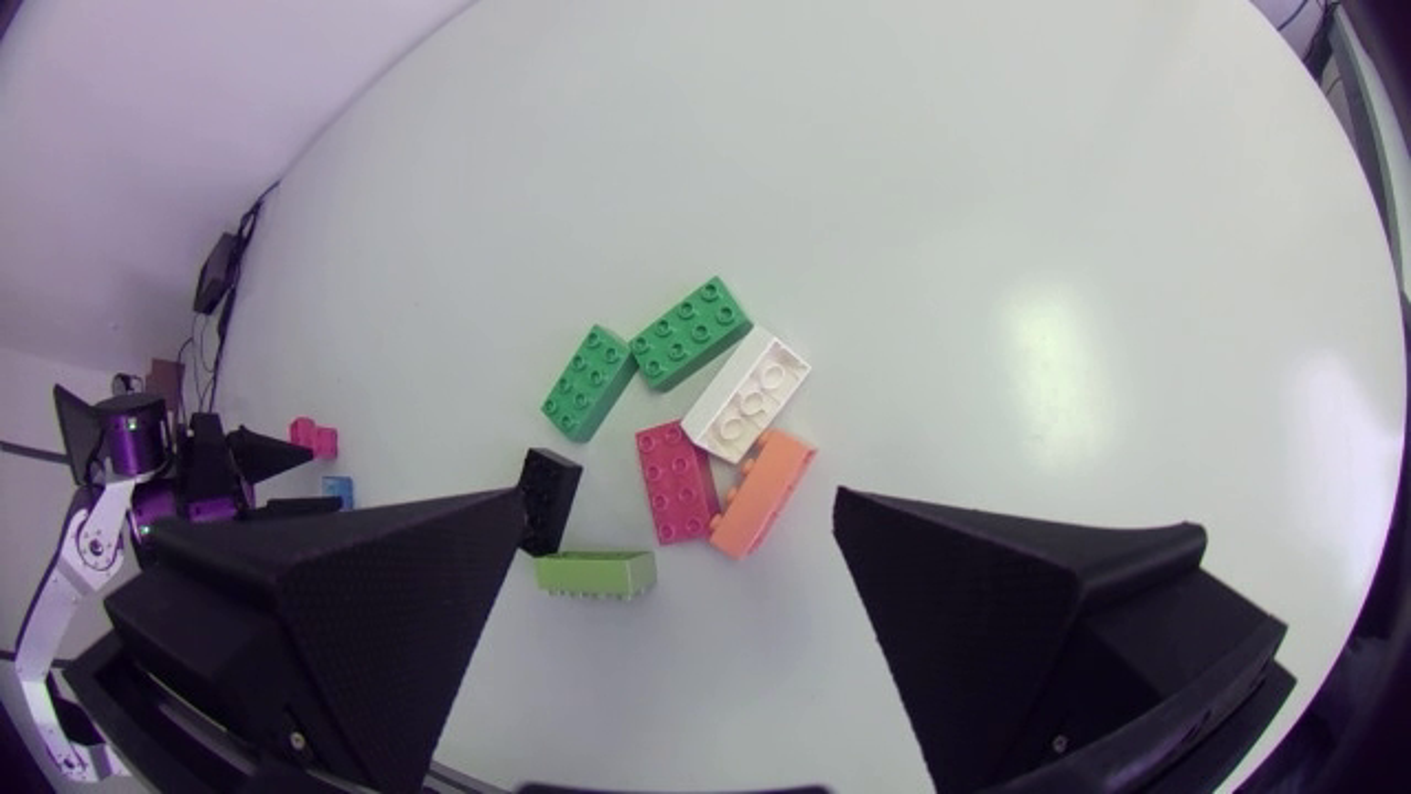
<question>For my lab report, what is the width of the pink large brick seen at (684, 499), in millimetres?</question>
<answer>about 35mm</answer>
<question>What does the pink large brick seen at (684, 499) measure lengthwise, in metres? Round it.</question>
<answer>about 0.06m</answer>
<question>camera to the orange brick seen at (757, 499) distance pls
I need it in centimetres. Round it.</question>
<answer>about 22cm</answer>
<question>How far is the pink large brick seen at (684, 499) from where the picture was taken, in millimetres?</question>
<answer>about 249mm</answer>
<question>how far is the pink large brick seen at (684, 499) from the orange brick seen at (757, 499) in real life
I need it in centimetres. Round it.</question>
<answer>about 4cm</answer>
